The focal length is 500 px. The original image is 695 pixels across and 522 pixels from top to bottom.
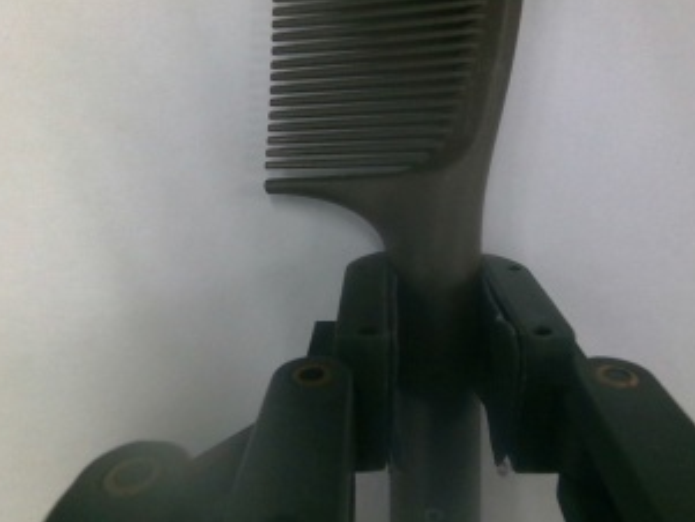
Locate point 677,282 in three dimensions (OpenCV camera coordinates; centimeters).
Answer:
(7.2, 0.5, 10.3)

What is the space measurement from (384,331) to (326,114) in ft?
0.129

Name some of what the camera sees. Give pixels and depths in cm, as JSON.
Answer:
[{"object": "dark comb", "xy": [407, 125], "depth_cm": 8.3}]

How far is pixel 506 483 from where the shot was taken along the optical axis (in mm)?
93

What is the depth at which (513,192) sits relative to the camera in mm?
106

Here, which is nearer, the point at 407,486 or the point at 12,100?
the point at 407,486

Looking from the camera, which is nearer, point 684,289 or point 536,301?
point 536,301

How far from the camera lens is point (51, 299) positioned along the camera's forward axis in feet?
0.396

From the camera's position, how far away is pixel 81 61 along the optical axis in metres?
0.115

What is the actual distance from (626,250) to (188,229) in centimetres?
9.7

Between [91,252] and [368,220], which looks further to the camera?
[91,252]

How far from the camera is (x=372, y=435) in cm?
7.2

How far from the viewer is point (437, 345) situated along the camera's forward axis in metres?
0.086

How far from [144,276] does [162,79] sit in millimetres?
44

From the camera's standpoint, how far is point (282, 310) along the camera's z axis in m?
0.114

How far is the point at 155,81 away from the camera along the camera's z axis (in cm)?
11.3

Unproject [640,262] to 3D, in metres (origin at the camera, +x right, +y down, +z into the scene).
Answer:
(0.064, 0.000, 0.104)
